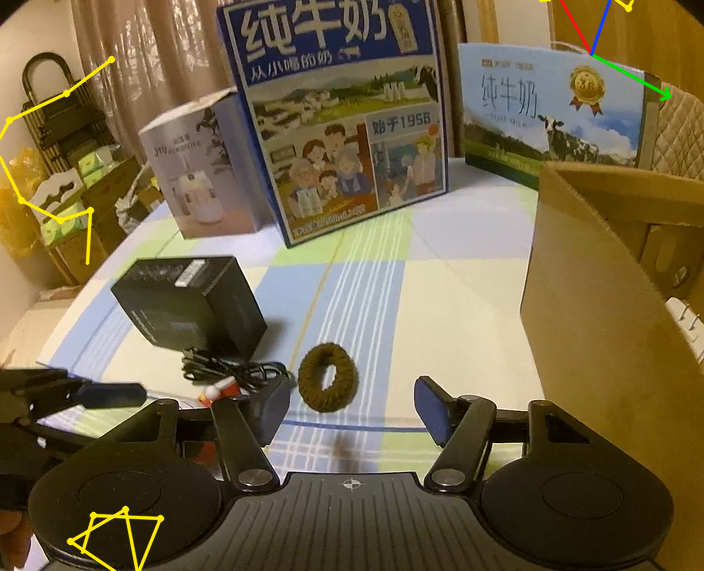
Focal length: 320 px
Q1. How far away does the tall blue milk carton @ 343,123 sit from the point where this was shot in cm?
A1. About 30.0 cm.

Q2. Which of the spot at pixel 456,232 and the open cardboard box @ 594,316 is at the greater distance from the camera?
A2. The spot at pixel 456,232.

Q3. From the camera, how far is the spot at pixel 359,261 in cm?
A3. About 32.9 cm.

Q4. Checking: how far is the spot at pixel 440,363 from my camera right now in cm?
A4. About 22.5 cm.

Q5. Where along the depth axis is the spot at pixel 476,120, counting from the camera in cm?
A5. About 40.4 cm.

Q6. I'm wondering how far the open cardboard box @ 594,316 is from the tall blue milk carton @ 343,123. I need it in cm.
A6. About 28.7 cm.

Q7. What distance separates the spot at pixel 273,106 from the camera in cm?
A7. About 26.3 cm.

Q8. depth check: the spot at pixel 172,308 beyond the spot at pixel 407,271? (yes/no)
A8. No.

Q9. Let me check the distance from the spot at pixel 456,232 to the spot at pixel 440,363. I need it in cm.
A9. About 17.0 cm.

